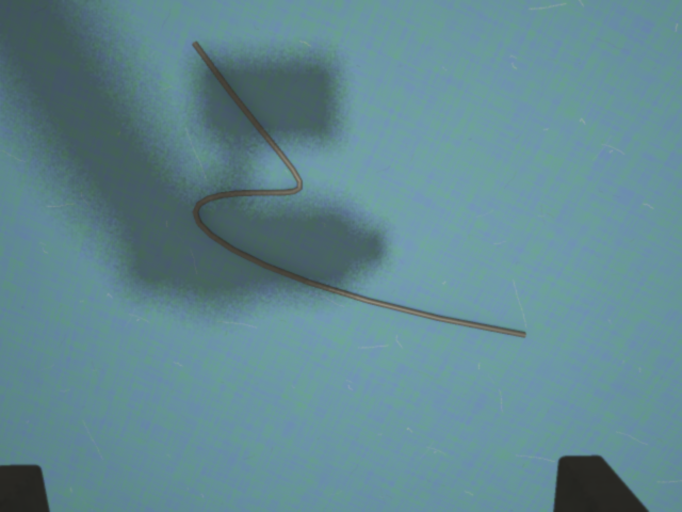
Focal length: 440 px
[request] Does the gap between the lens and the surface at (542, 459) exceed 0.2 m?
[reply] Yes.
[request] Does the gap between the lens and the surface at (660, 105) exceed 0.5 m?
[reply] No.
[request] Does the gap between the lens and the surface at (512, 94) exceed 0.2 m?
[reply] Yes.
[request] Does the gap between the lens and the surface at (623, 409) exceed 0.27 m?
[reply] Yes.
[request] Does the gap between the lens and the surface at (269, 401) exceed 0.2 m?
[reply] Yes.
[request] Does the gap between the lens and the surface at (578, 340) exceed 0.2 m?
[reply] Yes.
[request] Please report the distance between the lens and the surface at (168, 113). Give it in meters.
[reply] 0.347 m.
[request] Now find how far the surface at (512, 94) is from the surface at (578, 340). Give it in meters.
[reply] 0.204 m.
